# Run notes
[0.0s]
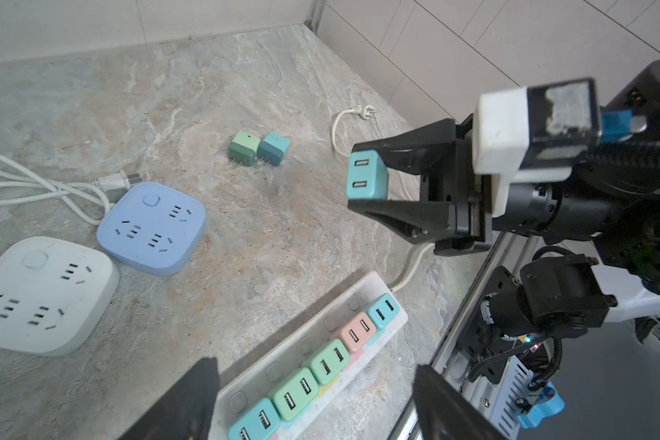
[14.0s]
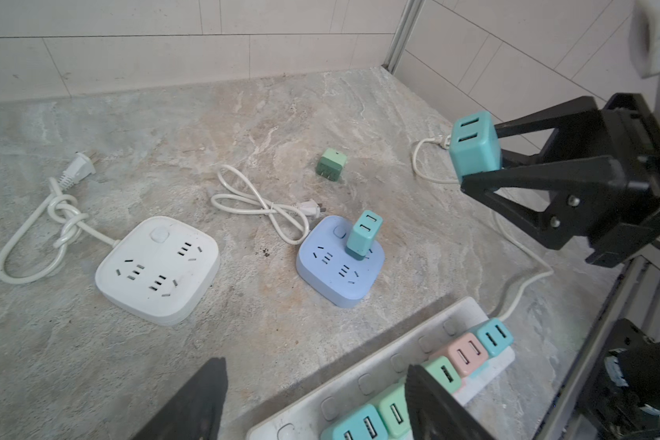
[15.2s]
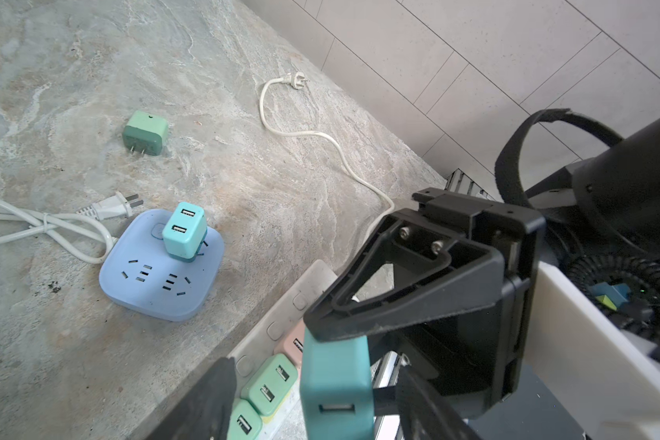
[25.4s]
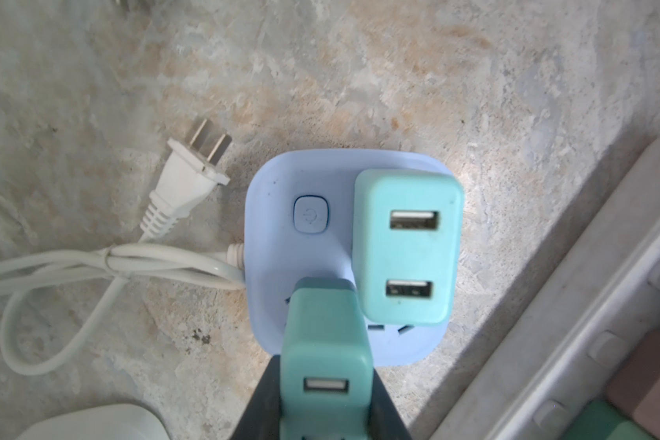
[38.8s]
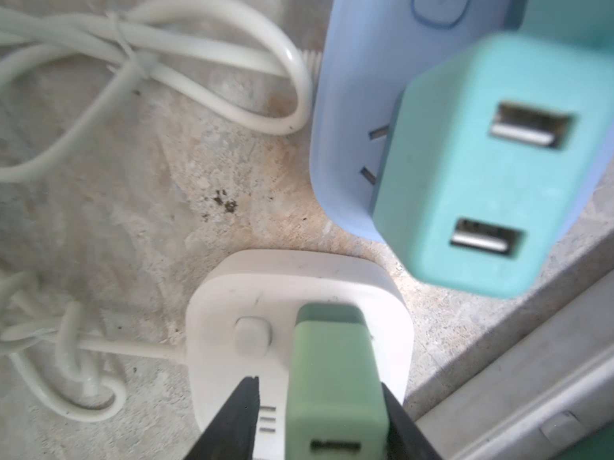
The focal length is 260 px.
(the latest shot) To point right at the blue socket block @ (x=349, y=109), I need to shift 1 centimeter to the right and 8 centimeters up.
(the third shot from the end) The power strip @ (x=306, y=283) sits 23 centimeters from the gripper's fingertips.
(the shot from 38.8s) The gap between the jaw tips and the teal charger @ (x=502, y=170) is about 9 centimeters.
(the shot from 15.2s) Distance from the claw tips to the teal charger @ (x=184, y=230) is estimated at 20 centimeters.
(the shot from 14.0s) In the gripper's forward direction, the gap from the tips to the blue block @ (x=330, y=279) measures 19 centimeters.
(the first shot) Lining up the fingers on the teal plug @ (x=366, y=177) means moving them 5 centimeters to the right and 2 centimeters up.
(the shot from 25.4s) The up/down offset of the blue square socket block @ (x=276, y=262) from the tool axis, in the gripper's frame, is 2 centimeters up.
